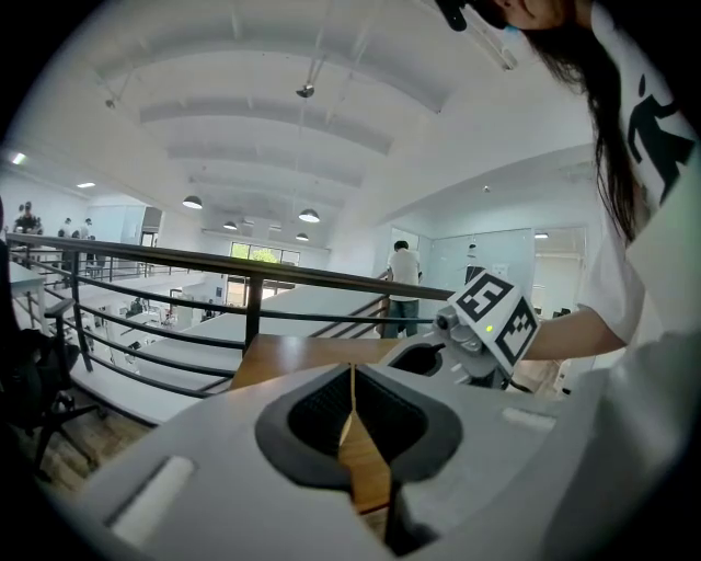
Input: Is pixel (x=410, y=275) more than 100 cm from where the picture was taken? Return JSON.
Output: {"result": true}
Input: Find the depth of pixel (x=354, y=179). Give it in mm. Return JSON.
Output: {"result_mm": 3789}
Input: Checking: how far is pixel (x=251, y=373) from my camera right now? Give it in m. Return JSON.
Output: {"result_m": 0.352}
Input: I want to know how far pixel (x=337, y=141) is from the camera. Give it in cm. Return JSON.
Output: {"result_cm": 264.8}
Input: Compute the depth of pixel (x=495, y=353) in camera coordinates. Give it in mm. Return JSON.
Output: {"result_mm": 104}
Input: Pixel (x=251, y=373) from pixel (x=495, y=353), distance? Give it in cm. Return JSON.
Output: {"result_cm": 48.3}
